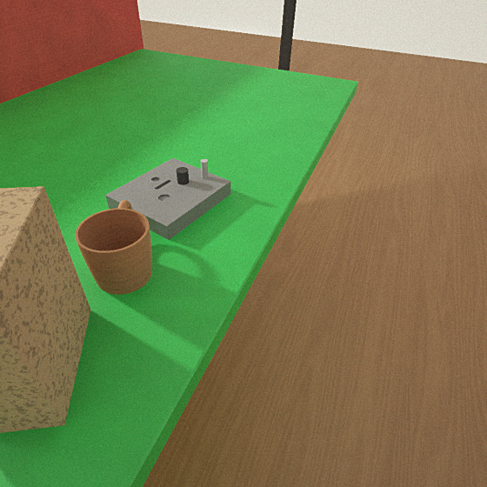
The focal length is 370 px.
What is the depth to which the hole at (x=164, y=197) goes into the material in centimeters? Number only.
0.3
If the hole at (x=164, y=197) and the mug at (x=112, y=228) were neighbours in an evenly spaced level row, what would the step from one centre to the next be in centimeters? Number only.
12.4
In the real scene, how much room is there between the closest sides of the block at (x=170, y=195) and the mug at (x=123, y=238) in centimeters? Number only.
1.5
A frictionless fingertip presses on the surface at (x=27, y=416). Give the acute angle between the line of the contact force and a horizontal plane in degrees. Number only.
0
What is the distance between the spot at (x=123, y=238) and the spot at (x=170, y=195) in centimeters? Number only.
10.4
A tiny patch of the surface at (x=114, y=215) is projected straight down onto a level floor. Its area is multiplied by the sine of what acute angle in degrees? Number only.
2
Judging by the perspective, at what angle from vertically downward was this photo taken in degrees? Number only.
49
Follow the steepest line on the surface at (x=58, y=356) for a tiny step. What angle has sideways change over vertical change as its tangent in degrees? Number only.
0
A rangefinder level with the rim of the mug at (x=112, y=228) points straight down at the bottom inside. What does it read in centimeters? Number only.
6.3
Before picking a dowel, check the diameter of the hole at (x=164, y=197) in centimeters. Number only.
1.6
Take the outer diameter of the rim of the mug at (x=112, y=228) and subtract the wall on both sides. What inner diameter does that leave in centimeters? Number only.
6.6
